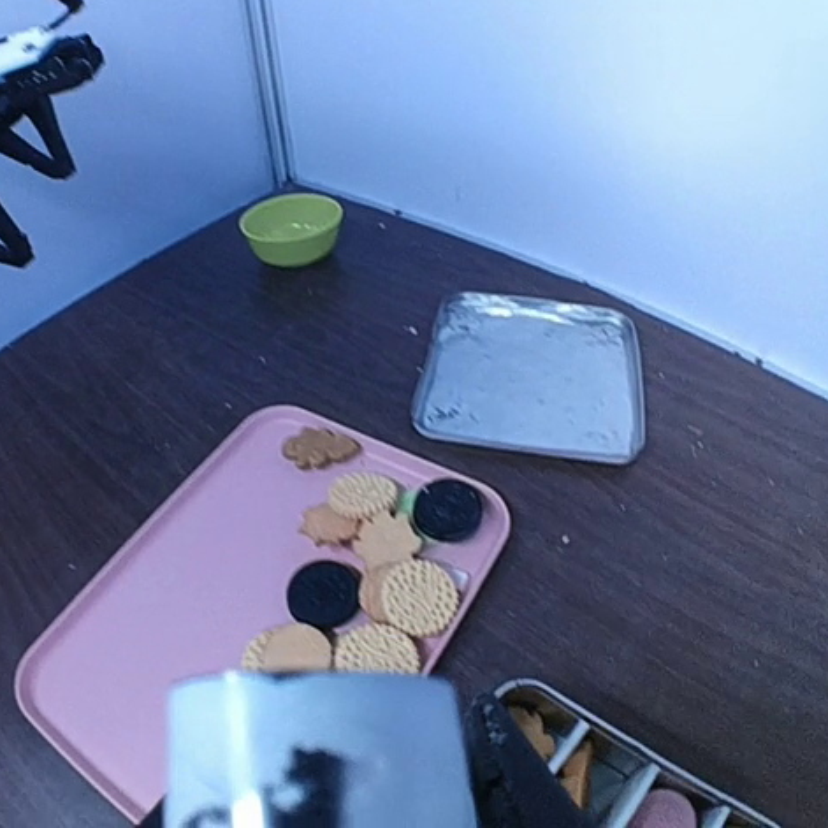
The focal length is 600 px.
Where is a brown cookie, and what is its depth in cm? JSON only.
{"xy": [317, 449], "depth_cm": 44.3}
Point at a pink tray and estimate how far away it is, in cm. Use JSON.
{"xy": [173, 609], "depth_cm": 36.5}
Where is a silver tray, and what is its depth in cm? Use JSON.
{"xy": [528, 375], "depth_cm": 49.6}
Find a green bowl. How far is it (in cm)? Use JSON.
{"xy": [305, 239], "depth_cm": 60.0}
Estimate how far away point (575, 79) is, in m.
0.494
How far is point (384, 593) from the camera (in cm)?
34.0
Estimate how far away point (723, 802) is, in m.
0.203
